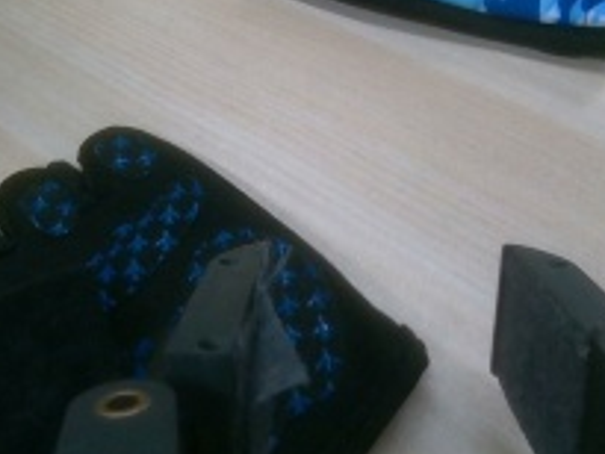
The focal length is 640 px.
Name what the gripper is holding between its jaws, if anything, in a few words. Nothing between the jaws
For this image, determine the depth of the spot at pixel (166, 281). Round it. 13 centimetres
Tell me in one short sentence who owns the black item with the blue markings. The photo can't show who owns it.
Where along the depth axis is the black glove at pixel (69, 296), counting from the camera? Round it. 14 centimetres
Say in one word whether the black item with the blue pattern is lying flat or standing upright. Flat
